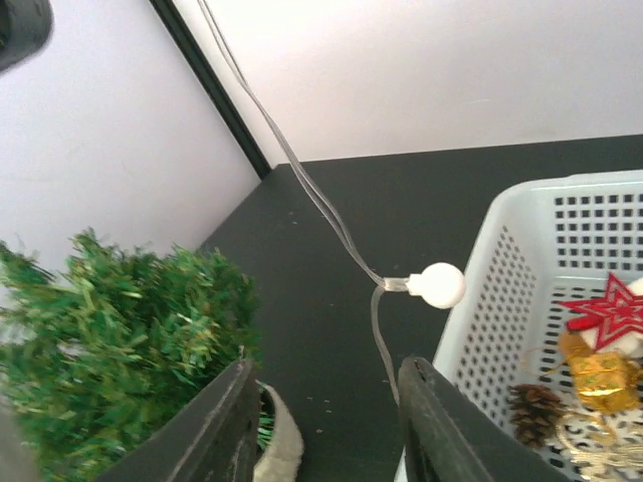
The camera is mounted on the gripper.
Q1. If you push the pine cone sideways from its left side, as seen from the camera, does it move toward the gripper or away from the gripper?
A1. away from the gripper

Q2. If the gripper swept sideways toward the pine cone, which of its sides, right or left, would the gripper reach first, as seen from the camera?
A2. left

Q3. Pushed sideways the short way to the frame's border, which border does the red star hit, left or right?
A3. right

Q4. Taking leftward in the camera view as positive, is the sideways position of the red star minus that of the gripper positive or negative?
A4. negative

